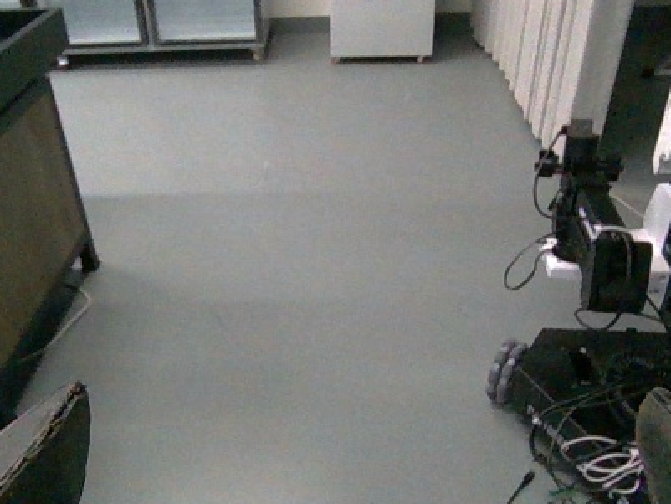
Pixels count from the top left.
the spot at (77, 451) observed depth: 9 centimeters.
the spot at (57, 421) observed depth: 9 centimeters.
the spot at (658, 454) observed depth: 10 centimeters.
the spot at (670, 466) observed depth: 9 centimeters.
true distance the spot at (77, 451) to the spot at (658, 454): 8 centimeters.
